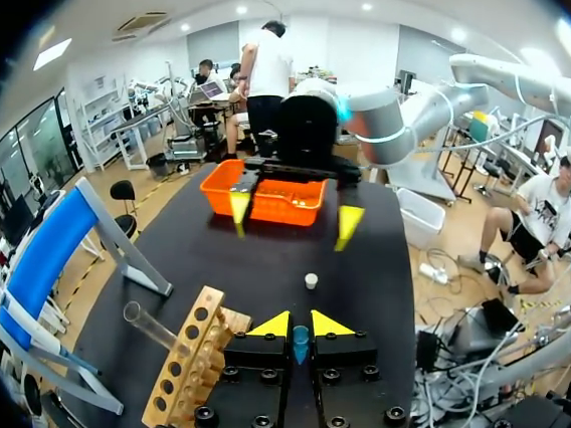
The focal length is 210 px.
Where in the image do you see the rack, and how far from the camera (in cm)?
(190, 369), 20.4 cm

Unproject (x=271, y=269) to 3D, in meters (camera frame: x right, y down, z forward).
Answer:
(-0.028, 0.111, 0.416)

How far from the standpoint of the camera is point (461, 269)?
1.203m

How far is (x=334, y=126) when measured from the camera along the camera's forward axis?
21.6 centimetres

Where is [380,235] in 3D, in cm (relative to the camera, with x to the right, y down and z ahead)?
(22.8, 4.9, 47.8)

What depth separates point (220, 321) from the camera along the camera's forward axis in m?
0.314

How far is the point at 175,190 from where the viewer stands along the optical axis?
2095 mm

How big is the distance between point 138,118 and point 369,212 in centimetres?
333.9

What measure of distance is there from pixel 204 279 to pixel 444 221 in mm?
2076

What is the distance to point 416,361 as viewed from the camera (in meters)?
0.697

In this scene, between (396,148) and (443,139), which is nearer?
(396,148)

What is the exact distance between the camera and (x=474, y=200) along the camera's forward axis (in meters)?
1.934

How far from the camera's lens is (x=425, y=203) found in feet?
4.590

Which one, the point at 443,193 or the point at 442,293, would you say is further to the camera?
the point at 443,193

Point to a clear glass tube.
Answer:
[153, 326]

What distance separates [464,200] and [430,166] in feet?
2.165

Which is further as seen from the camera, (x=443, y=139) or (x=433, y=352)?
(x=443, y=139)

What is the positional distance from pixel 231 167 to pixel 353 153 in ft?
6.124

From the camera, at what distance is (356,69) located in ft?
12.626
